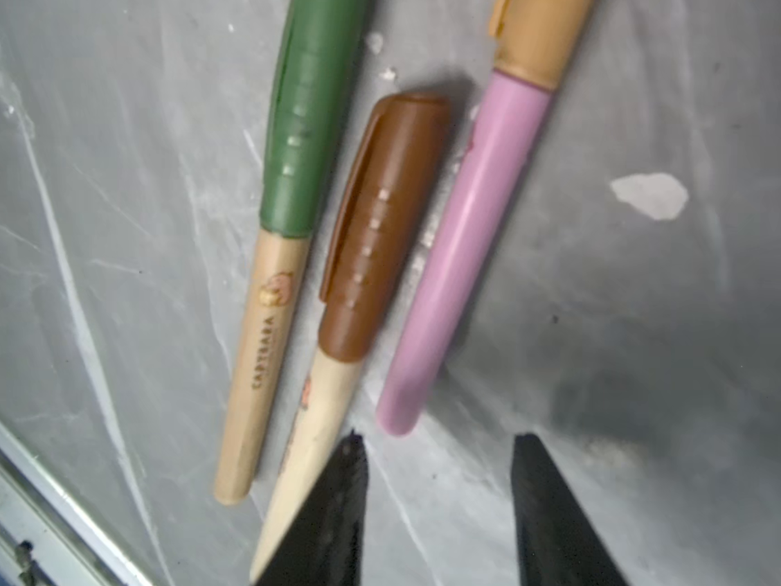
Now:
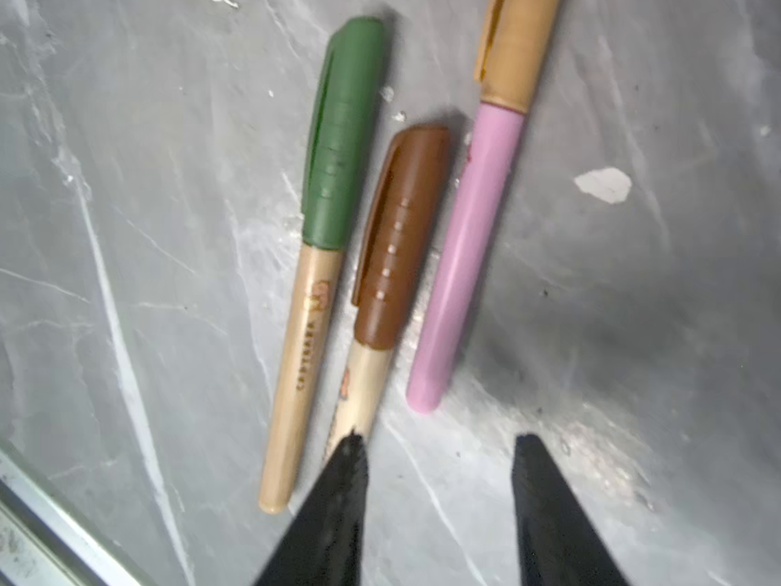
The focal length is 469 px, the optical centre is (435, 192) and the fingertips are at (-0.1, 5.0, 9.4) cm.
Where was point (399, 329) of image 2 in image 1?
[371, 338]
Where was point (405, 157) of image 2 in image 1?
[388, 136]
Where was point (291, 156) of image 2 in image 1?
[255, 111]
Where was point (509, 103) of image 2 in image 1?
[532, 76]
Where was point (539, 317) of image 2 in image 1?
[544, 345]
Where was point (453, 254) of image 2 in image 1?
[442, 263]
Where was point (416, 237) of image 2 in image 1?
[397, 235]
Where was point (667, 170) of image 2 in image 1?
[741, 186]
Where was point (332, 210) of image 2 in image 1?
[296, 191]
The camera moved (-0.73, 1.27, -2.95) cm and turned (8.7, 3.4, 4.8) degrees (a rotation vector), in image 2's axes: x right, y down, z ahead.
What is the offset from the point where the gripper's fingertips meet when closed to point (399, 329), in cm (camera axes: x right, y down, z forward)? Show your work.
In image 1: (371, 338)
Lens distortion: small
Without the rotation = (371, 338) rotated by (-8.7, -3.4, -4.8) degrees = (354, 429)
Shift in y = 429 - 329 = 100 px
Pixels from centre = 429 - 192 = 237 px
Depth = (focal length * move down - pixels from centre * move ahead) / shift = (469 * 1.27 - 237 * (-2.95)) / 100 = (595.63 - (-699.15)) / 100 = 1294.78 / 100 = 12.9 cm
Right of the camera ~ -1.0 cm
Down from the camera ~ 3.6 cm
Offset = (right, down, depth) - fingertips = (-1.0, 3.6, 12.9) - (-0.1, 5.0, 9.4) = (-0.9, -1.4, 3.5) cm
Between the fingers? no
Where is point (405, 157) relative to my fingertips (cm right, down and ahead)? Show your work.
In image 1: (388, 136)
Lens distortion: small
Without the rotation = (388, 136) rotated by (-8.7, -3.4, -4.8) degrees = (358, 213)
Shift in y = 213 - 157 = 56 px
Pixels from centre = 213 - 192 = 21 px
Depth = (focal length * move down - pixels from centre * move ahead) / shift = (469 * 1.27 - 21 * (-2.95)) / 56 = (595.63 - (-61.95)) / 56 = 657.58 / 56 = 11.7 cm
Right of the camera = (x - centre x) * depth / focal length = (405 - 435) * 11.7 / 469 = -0.7 cm
Down from the camera = (y - centre y) * depth / focal length = (157 - 192) * 11.7 / 469 = -0.9 cm
Offset = (right, down, depth) - fingertips = (-0.7, -0.9, 11.7) - (-0.1, 5.0, 9.4) = (-0.6, -5.9, 2.3) cm
Between the fingers? no
